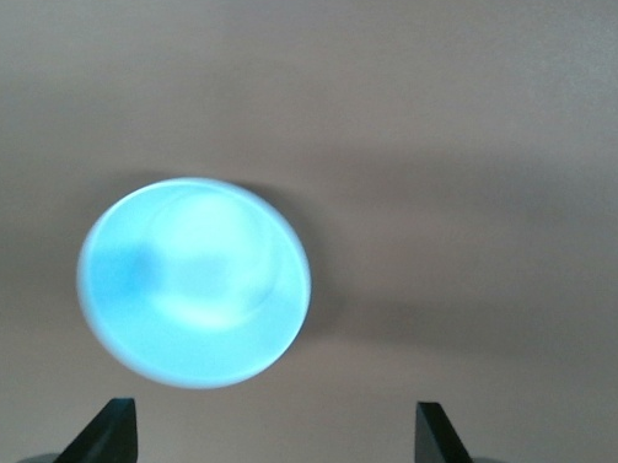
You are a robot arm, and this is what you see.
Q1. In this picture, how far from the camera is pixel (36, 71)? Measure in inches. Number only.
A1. 10.3

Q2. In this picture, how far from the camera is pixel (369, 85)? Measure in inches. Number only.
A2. 10.4

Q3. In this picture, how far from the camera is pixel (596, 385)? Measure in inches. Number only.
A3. 12.2

